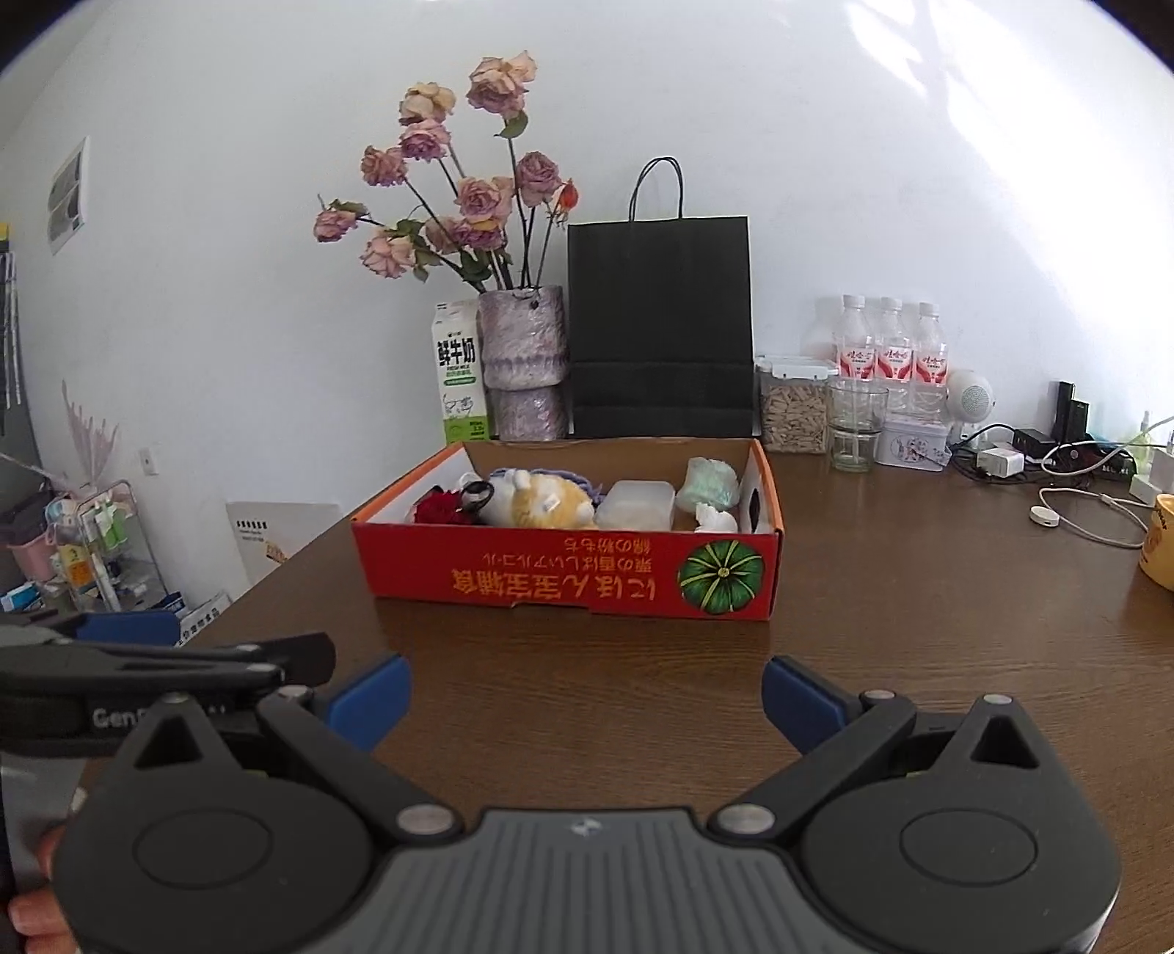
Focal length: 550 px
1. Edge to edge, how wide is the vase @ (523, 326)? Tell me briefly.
To fit around the vase @ (523, 326), the fingers should spread 126 millimetres.
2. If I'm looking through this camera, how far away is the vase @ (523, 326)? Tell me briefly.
From the viewpoint of this photo, the vase @ (523, 326) is 738 millimetres away.
